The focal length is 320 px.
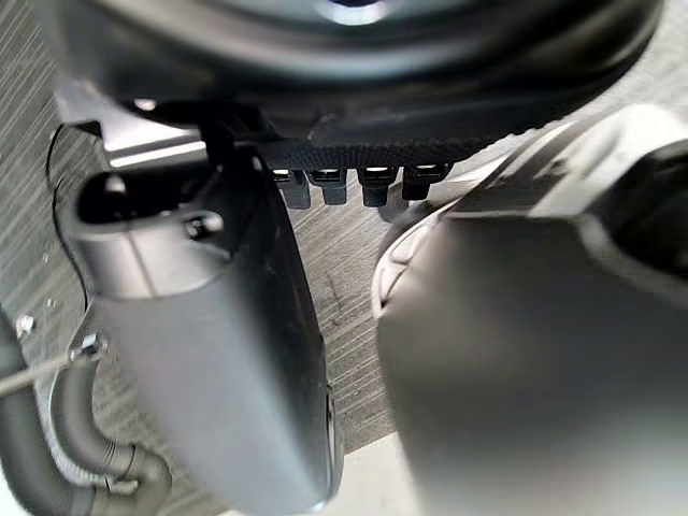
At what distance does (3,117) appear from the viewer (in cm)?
72.8

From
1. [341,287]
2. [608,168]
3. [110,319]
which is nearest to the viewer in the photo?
[110,319]

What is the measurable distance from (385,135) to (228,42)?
30 mm

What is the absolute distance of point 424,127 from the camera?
5.9 cm

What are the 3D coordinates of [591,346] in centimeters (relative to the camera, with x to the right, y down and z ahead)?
(7.0, 2.4, 9.4)

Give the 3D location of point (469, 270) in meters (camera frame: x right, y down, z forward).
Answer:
(0.053, 0.003, 0.143)

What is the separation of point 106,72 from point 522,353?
120 millimetres

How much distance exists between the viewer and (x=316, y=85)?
4.8cm

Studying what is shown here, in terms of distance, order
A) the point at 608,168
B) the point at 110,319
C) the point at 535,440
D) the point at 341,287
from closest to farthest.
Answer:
the point at 110,319, the point at 535,440, the point at 608,168, the point at 341,287

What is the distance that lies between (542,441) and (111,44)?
11.8cm

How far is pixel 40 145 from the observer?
72.6 cm

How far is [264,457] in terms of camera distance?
6.6 cm

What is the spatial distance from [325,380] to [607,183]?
13.8 cm

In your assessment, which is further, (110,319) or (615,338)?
(615,338)

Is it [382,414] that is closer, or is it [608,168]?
[608,168]

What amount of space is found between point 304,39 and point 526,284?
0.114 metres

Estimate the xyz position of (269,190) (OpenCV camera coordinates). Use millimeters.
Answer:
(-17, -15, 68)

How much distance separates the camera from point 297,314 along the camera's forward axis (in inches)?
2.75

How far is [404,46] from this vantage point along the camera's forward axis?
44 millimetres

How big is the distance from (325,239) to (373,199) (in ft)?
1.700

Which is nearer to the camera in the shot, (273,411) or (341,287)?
(273,411)

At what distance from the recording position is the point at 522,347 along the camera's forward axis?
105mm

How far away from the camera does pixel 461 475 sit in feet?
0.283
